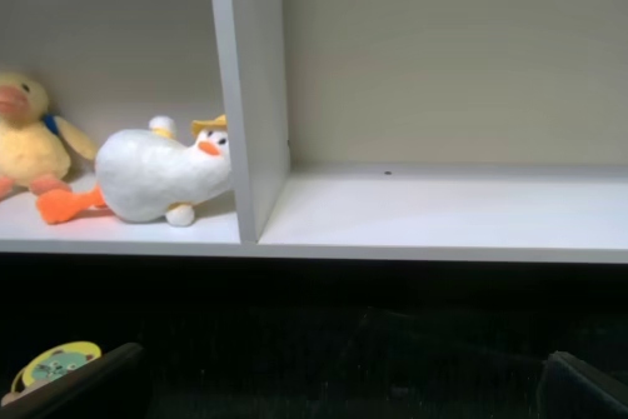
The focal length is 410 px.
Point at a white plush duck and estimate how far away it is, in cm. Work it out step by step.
Position in the image: (160, 176)
Edges: (134, 130), (134, 222)
Size in pixels = 222 − 130 = 92 px
Real size ≈ 7.3 cm
Distance = focal length × real size ÷ size in pixels = 410 × 7.3 ÷ 92 = 32.5 cm
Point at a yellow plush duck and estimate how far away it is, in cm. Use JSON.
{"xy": [29, 158], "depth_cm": 38.1}
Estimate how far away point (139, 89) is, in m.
0.415
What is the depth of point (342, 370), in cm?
32.1
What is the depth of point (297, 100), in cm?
44.0
